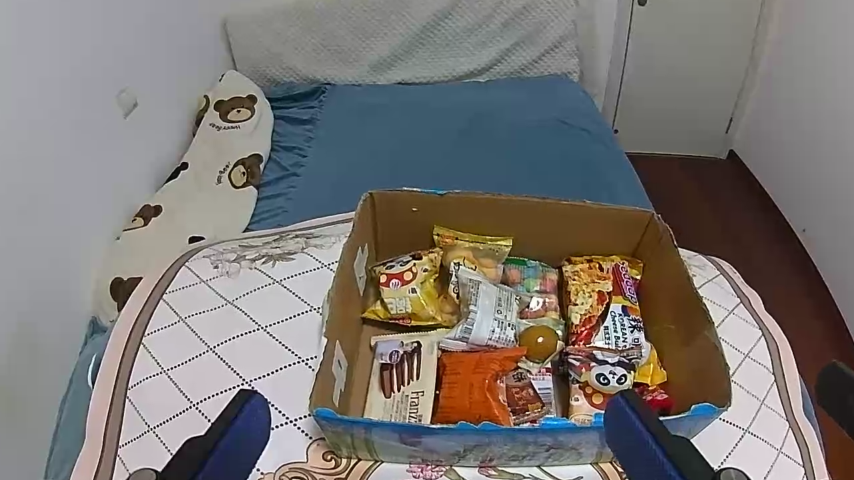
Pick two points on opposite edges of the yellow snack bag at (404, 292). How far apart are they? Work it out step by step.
True size ~ 7.2 cm
Opposite edges: (398, 257), (410, 324)
Apparent size = sqrt((410 - 398)**2 + (324 - 257)**2) = 68 px
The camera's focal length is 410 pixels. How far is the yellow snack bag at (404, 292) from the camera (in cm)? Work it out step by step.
Depth = focal length * true size / apparent size = 410 * 7.2 / 68 = 43.4 cm
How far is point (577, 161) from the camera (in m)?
1.176
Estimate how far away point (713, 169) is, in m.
1.824
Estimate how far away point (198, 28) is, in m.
1.190
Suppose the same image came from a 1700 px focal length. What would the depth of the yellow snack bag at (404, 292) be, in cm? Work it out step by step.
Depth = focal length * true size / apparent size = 1700 * 7.2 / 68 = 180.0 cm
